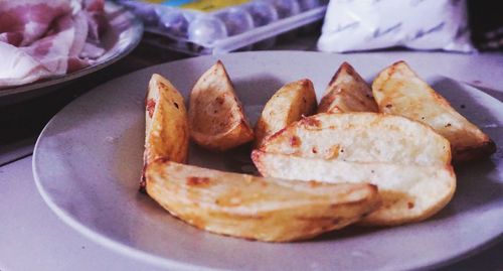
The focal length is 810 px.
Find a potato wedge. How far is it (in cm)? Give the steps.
Pixel: (257, 201)
Opposite edges: (148, 191), (373, 210)
Span in the image = sqrt((373 - 148)^2 + (210 - 191)^2) = 226 px
Actual span: about 9.0 cm
Depth = focal length * actual span / span in the image = 810 * 9.0 / 226 = 32.3 cm
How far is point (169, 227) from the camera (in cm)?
33.7
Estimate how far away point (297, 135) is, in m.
0.38
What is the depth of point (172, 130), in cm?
38.8
